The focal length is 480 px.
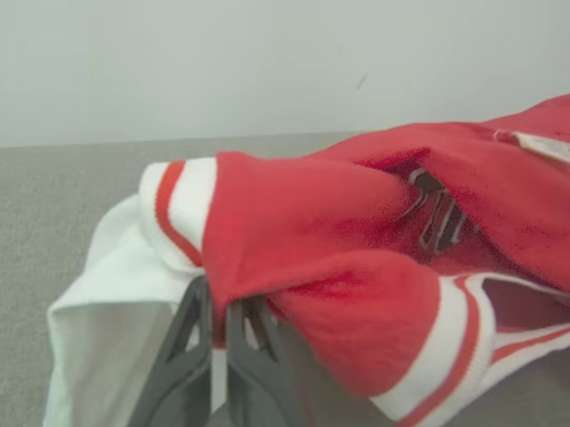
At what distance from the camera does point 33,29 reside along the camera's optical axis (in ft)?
1.556

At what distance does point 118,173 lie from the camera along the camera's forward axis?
328mm

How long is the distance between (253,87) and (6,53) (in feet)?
0.884

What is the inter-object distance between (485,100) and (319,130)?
21.5cm

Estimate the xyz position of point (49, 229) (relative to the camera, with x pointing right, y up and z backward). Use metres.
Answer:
(-0.135, -0.008, -0.256)

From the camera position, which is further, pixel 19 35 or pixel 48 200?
pixel 19 35

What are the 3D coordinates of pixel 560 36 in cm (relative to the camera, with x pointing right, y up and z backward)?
(32.8, 21.0, -64.1)

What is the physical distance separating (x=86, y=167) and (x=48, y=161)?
36 mm

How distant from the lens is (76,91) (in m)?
0.512

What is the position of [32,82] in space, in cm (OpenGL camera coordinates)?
(-27.2, 14.3, -49.5)

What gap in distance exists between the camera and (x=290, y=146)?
394mm

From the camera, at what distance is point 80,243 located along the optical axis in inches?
9.70

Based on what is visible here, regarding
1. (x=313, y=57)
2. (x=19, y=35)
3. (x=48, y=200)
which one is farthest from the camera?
(x=313, y=57)

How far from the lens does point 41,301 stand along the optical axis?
20.4cm

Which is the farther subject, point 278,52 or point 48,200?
point 278,52

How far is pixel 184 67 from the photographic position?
21.05 inches

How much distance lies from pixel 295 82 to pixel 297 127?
0.053 metres

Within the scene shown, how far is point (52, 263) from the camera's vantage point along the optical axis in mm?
229

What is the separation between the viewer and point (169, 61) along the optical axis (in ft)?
1.730

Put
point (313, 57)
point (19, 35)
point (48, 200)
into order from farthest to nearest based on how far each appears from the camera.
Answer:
point (313, 57) > point (19, 35) > point (48, 200)

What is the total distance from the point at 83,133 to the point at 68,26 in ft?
0.368

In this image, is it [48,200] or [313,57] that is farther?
[313,57]

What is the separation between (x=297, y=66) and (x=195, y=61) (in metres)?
0.117
